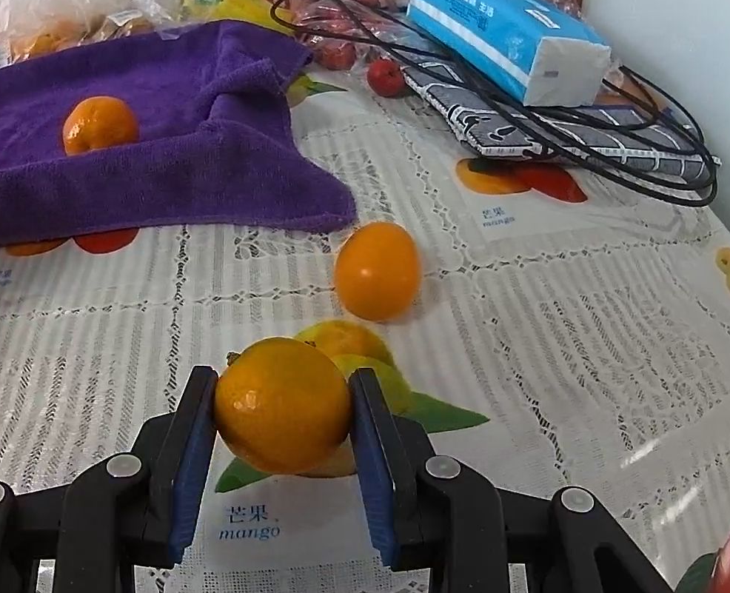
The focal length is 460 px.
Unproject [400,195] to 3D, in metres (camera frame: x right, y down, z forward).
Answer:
(0.018, -0.050, 0.223)

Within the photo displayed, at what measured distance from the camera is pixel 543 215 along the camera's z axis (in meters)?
0.22

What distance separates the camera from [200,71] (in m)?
0.30

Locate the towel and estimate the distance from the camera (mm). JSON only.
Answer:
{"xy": [176, 175], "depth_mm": 187}

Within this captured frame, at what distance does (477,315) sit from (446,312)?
0.01 metres

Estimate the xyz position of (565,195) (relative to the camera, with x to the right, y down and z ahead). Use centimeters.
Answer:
(11.4, -5.4, 23.4)

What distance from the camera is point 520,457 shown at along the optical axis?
138mm

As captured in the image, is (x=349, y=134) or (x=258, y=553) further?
(x=349, y=134)

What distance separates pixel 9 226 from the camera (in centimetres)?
17.7

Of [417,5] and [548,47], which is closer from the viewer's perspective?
[548,47]

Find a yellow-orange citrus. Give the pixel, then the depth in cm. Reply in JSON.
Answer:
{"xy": [284, 414], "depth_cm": 9.8}

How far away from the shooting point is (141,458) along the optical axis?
0.07 m

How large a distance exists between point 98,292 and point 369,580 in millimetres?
155

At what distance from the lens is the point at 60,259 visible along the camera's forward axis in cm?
18.3

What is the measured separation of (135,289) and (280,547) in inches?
4.76

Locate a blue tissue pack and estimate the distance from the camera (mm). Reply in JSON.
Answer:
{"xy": [505, 32], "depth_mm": 260}

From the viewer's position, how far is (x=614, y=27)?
1.338ft

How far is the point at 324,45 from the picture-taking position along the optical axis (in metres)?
0.32

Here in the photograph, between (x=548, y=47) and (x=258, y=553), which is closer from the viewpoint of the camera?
(x=258, y=553)

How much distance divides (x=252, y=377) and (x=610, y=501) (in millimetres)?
125
